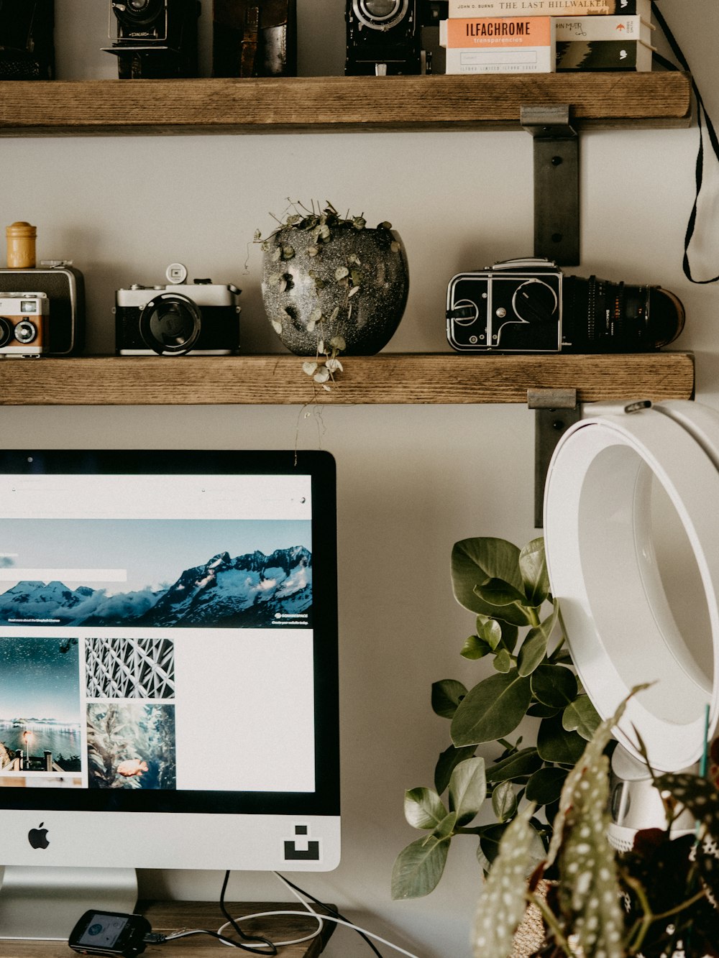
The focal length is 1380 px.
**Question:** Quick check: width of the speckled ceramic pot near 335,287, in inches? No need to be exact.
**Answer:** Around 5 in across.

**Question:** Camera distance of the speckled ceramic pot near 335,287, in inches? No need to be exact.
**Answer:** Approximately 52 in.

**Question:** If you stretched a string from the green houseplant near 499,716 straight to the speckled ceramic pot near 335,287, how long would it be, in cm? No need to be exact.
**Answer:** I'd say 44 cm.

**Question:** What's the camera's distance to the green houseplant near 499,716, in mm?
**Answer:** Depth: 1324 mm.

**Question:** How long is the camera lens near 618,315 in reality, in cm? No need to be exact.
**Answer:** 12 cm end to end.

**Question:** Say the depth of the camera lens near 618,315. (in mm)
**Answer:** Close to 1354 mm.

